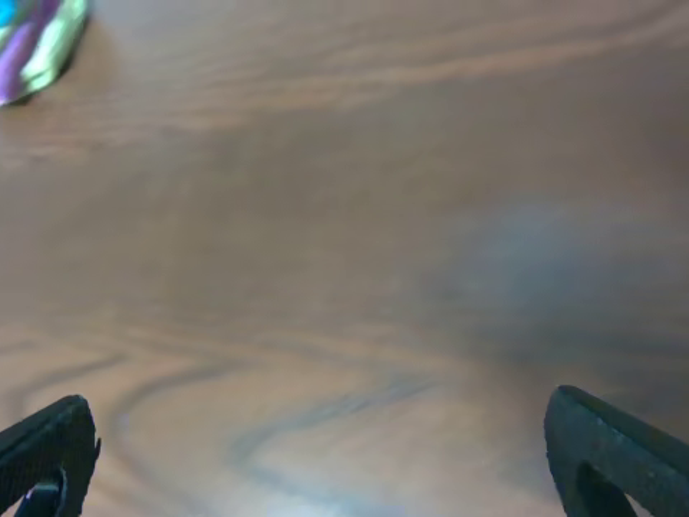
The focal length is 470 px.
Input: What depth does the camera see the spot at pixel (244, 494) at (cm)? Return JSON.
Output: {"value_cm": 22.8}
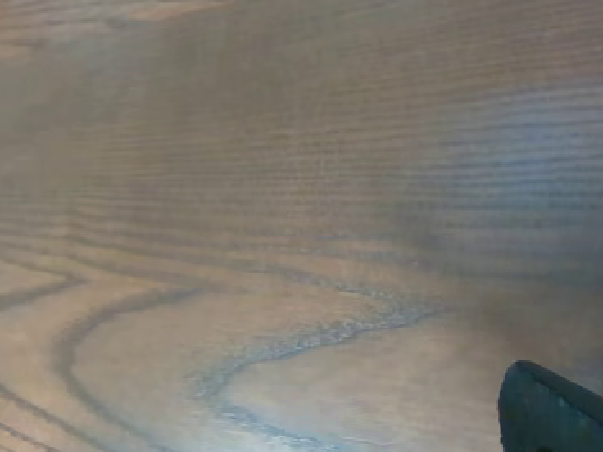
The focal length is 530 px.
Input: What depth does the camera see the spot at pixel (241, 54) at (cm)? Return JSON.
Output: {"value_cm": 30.0}
